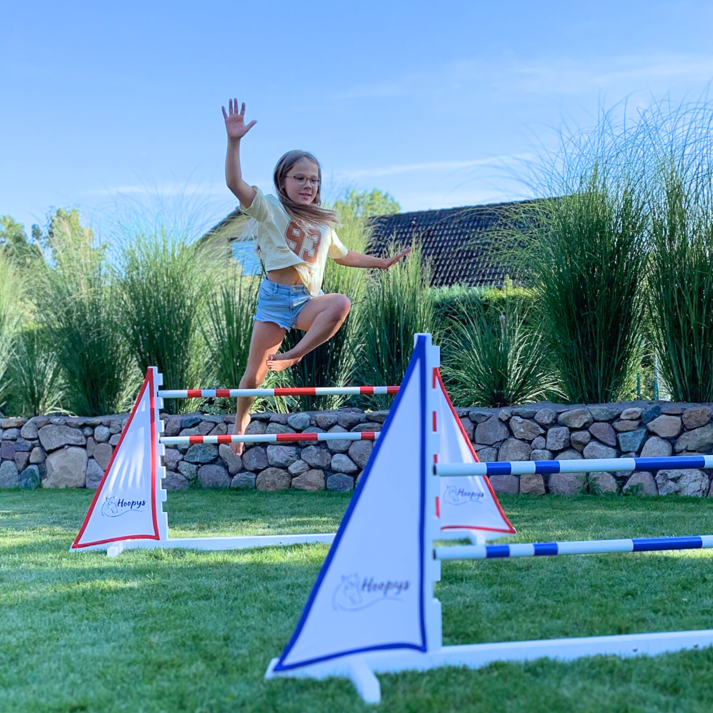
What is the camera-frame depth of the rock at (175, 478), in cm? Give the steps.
Edge pixels: (162, 482), (189, 482)
True size across the line of sight: about 23.5 cm
Size in the image = 189 - 162 = 27 px
Focal length: about 780 px
Distance = focal length * true size / size in the image = 780 * 23.5 / 27 = 678.9 cm
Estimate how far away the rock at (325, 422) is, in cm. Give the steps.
Edge pixels: (314, 419), (337, 419)
True size across the line of sight: about 19.4 cm
Size in the image = 337 - 314 = 23 px
Distance = focal length * true size / size in the image = 780 * 19.4 / 23 = 657.9 cm
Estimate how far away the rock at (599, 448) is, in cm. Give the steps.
Edge pixels: (582, 452), (616, 452)
True size across the line of sight: about 25.4 cm
Size in the image = 616 - 582 = 34 px
Distance = focal length * true size / size in the image = 780 * 25.4 / 34 = 582.7 cm
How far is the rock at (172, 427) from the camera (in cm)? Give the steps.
Edge pixels: (172, 415), (172, 436)
True size across the line of sight: about 18.5 cm
Size in the image = 436 - 415 = 21 px
Distance = focal length * true size / size in the image = 780 * 18.5 / 21 = 687.1 cm
